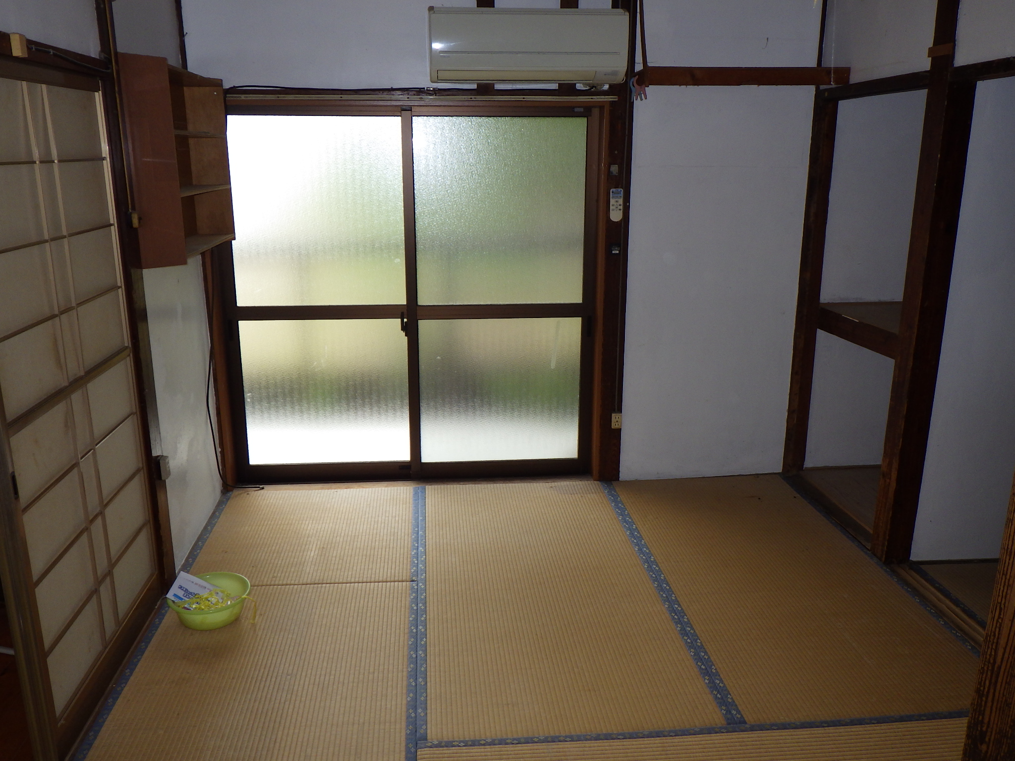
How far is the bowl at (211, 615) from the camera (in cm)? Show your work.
Opposite edges: (166, 598), (252, 598)
Actual size ≈ 28.8 cm
Size in pixels = 252 − 166 = 86 px
Focal length ≈ 820 px
Distance from the camera = focal length × actual size / size in pixels = 820 × 28.8 / 86 = 274.6 cm
